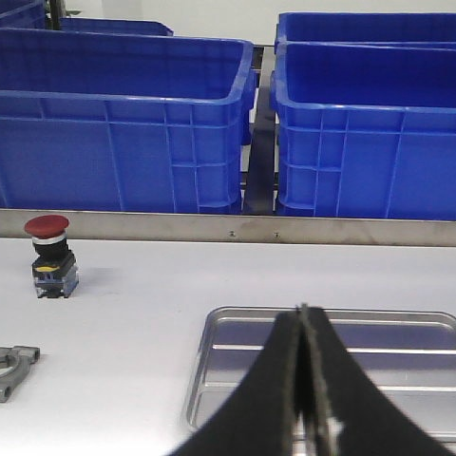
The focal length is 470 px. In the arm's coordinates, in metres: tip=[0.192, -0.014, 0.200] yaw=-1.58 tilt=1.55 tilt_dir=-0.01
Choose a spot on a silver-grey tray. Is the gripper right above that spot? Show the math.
Silver-grey tray: at (421, 358)
Spot straight below the gripper: below the image
Offset right in the image ≈ 0.106 m
Offset up in the image ≈ 0.235 m
Image right, in the arm's axes = (cos(yaw), sin(yaw)) = (cos(-1.58), sin(-1.58)) = (-0.009, -1.000)
Image up, in the arm's axes = (-sin(yaw), cos(yaw)) = (1.000, -0.009)
Move = offset right × image right + offset up × image up = 0.106 × (-0.009, -1.000) + 0.235 × (1.000, -0.009) = (0.234, -0.108) m
Target = tip + move = (0.192, -0.014) + (0.234, -0.108) = (0.426, -0.122) m
Length of the move = √(0.234² + (-0.108)²) = 0.258 m
Lined up (within 0.02 m)? 0.258 ≥ 0.02, so no
